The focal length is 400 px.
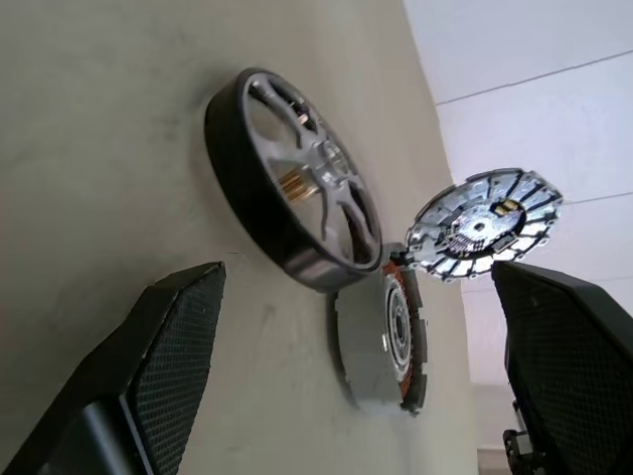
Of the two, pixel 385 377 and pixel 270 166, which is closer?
pixel 270 166

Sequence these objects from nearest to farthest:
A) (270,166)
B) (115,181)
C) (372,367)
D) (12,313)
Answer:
(12,313) → (115,181) → (270,166) → (372,367)

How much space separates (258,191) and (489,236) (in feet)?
0.578

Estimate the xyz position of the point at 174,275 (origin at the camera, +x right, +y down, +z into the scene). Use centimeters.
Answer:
(-3.1, 0.8, 8.6)

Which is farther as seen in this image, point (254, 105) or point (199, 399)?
point (254, 105)

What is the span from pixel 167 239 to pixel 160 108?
0.039 meters

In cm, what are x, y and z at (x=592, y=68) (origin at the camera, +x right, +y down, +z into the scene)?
(51.4, -31.5, 72.7)

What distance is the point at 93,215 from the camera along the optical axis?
0.089 m

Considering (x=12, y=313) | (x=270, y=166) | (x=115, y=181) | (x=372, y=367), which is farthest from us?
(x=372, y=367)

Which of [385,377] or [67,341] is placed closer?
[67,341]

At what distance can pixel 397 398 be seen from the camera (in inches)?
7.39

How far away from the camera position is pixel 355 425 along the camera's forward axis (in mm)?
203

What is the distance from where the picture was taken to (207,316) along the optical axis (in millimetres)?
88

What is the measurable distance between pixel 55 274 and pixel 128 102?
5.0cm

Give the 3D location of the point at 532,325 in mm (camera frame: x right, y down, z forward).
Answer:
(46, 19, 83)

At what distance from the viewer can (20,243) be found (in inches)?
2.96

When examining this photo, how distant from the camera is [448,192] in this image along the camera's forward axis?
0.210 m

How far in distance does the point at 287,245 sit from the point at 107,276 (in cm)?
5.5

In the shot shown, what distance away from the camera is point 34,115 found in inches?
3.24

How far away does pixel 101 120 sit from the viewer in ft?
0.315

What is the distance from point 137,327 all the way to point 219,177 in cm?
6.4

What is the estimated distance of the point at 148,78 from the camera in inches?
4.41

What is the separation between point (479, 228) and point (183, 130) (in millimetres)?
184
